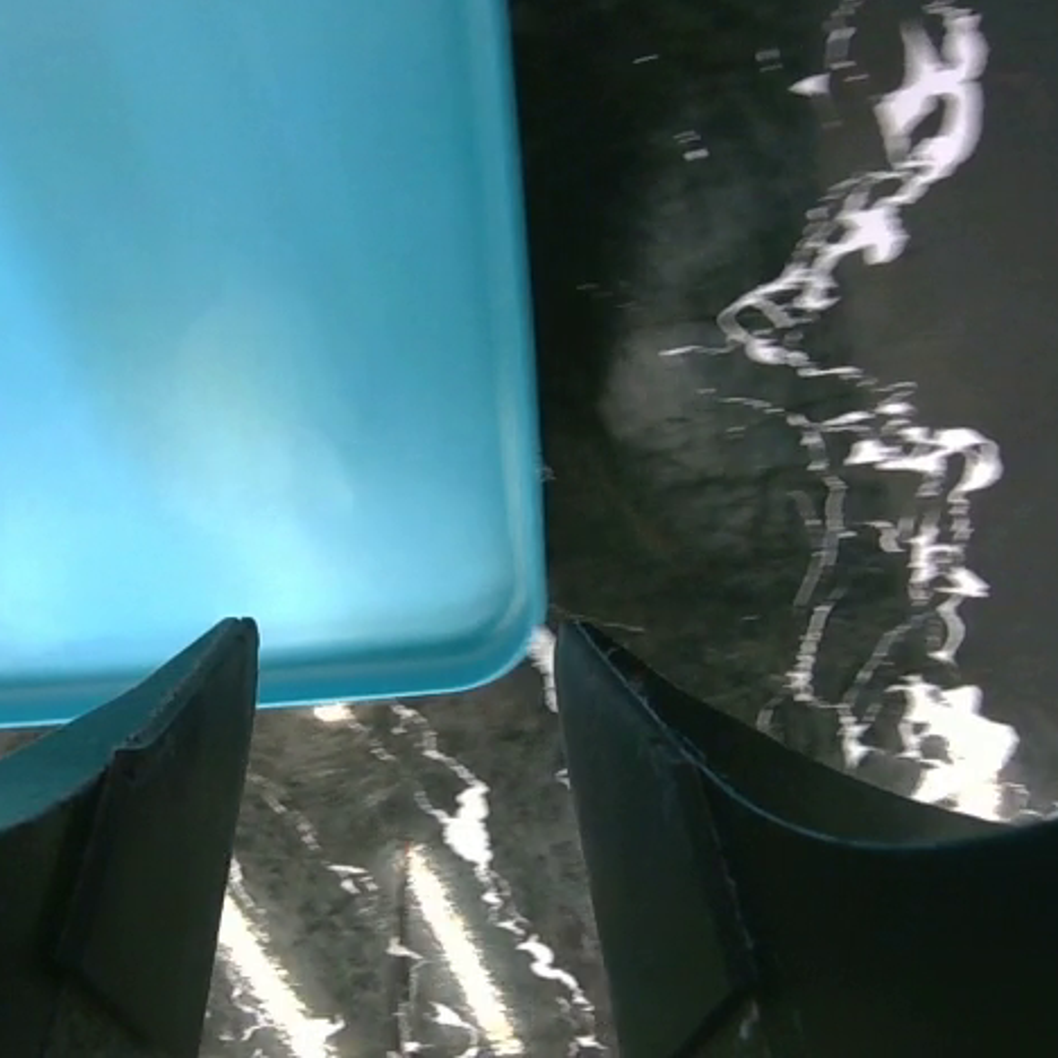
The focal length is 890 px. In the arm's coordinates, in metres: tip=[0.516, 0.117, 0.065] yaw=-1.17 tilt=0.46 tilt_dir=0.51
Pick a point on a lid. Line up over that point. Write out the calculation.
Lid: at (105, 317)
Spot straight below the gripper: (418, 521)
Gap right in the picture ≈ -0.063 m
Gap up in the picture ≈ 0.045 m
Picture right, in the arm's axes = (cos(yaw), sin(yaw)) = (cos(-1.17), sin(-1.17)) = (0.390, -0.921)
Picture up, in the arm's axes = (-sin(yaw), cos(yaw)) = (0.921, 0.390)
Move = gap right × picture right + gap up × picture up = -0.063 × (0.390, -0.921) + 0.045 × (0.921, 0.390) = (0.017, 0.076) m
Goal = tip + move = (0.516, 0.117) + (0.017, 0.076) = (0.533, 0.193) m
Length of the move = √(0.017² + 0.076²) = 0.078 m
Lined up before moving (within 0.02 m)? 0.078 ≥ 0.02, so no
